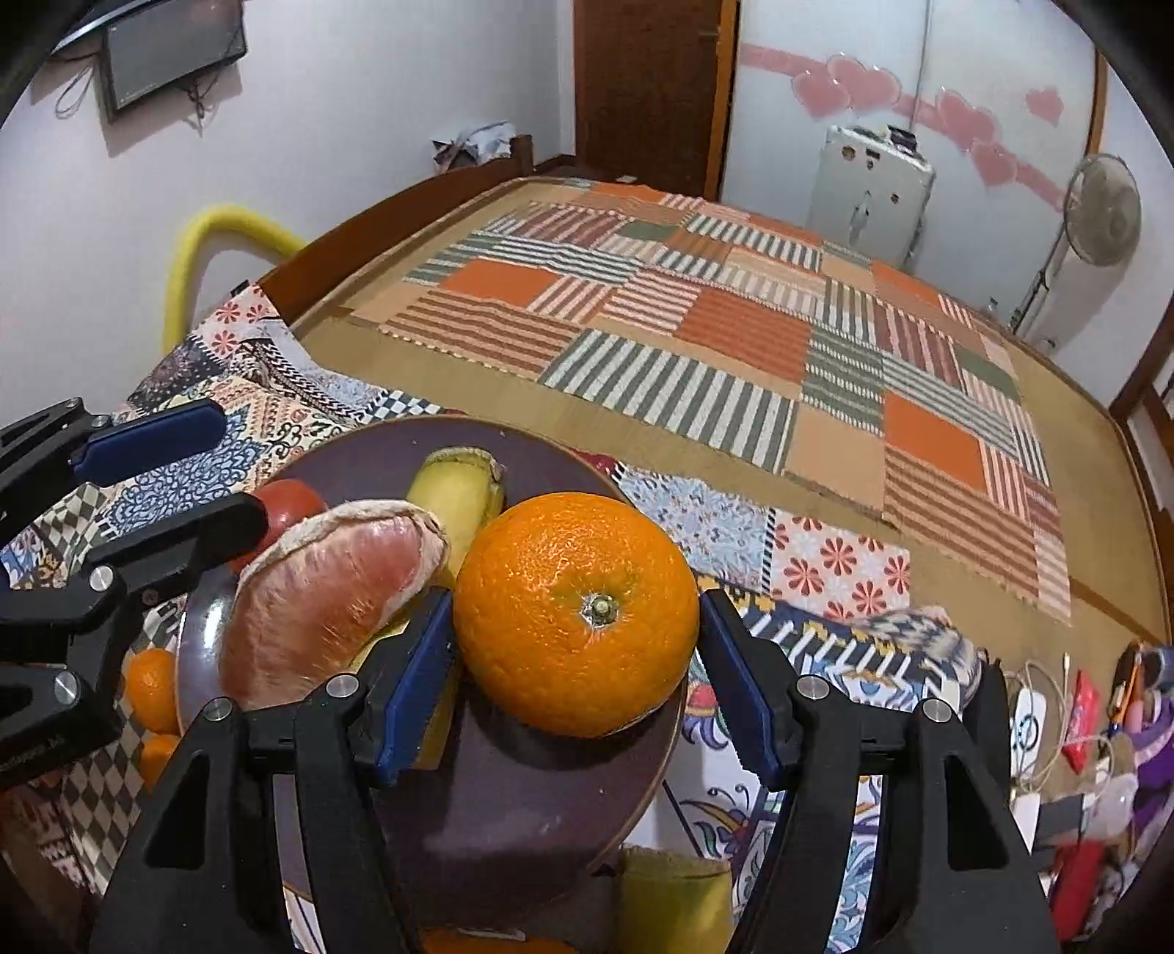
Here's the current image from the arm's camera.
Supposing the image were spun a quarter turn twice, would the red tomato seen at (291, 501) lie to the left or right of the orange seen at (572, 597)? right
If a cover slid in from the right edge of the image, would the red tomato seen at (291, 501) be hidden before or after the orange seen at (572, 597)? after
